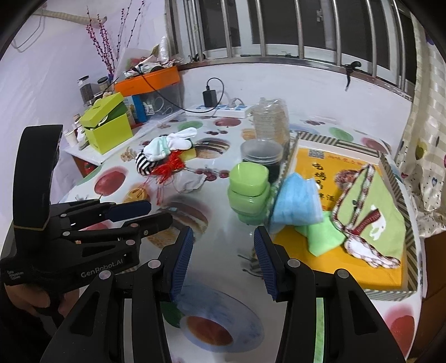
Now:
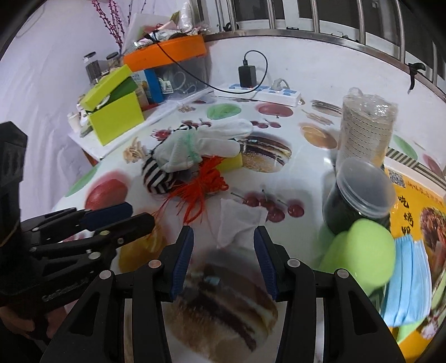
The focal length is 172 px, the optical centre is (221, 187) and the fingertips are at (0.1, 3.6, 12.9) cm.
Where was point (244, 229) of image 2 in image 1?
[189, 181]
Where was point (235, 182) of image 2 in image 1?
[191, 165]
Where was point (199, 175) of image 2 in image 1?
[168, 161]
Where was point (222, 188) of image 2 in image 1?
[182, 167]
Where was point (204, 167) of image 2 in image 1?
[171, 156]
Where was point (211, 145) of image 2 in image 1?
[175, 143]
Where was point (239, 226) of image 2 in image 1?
[187, 181]
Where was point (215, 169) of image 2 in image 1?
[178, 157]
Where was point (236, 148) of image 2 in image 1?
[189, 144]
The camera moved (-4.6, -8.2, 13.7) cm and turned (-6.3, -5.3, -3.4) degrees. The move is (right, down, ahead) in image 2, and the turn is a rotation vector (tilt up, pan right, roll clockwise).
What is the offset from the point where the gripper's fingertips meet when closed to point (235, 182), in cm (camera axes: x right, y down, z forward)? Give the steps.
Same point in image 1: (191, 165)
Lens distortion: small
Without the rotation = (191, 165) rotated by (6.3, 5.3, 3.4) degrees = (209, 144)
Shift in y = 144 - 182 = -38 px
Pixels from centre = 144 - 187 = -43 px
Depth = (focal length * move down - pixels from centre * move ahead) / shift = (172 * (-8.2) - (-43) * 13.7) / (-38) = (-1410.4 - (-589.1)) / (-38) = -821.3 / (-38) = 21.6 cm
Right of the camera = (x - centre x) * depth / focal length = (235 - 221) * 21.6 / 172 = 1.8 cm
Down from the camera = (y - centre y) * depth / focal length = (182 - 187) * 21.6 / 172 = -0.6 cm
Offset = (right, down, depth) - fingertips = (1.8, -0.6, 21.6) - (0.1, 3.6, 12.9) = (1.7, -4.2, 8.7) cm
Between the fingers? no
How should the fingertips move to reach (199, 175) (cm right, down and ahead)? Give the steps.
Same point in image 1: (168, 161)
Lens distortion: small
Without the rotation = (168, 161) rotated by (6.3, 5.3, 3.4) degrees = (186, 139)
Shift in y = 139 - 175 = -36 px
Pixels from centre = 139 - 187 = -48 px
Depth = (focal length * move down - pixels from centre * move ahead) / shift = (172 * (-8.2) - (-48) * 13.7) / (-36) = (-1410.4 - (-657.6)) / (-36) = -752.8 / (-36) = 20.9 cm
Right of the camera = (x - centre x) * depth / focal length = (199 - 221) * 20.9 / 172 = -2.7 cm
Down from the camera = (y - centre y) * depth / focal length = (175 - 187) * 20.9 / 172 = -1.5 cm
Offset = (right, down, depth) - fingertips = (-2.7, -1.5, 20.9) - (0.1, 3.6, 12.9) = (-2.8, -5.1, 8.0) cm
Between the fingers? no
